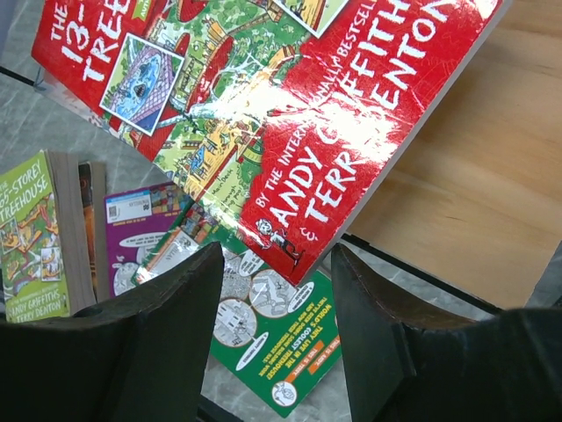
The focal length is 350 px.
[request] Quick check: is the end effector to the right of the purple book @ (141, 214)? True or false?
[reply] True.
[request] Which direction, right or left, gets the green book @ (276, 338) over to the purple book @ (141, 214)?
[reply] Left.
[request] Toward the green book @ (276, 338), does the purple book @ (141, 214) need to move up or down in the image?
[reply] Down.
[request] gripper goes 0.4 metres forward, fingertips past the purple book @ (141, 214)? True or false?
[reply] True.
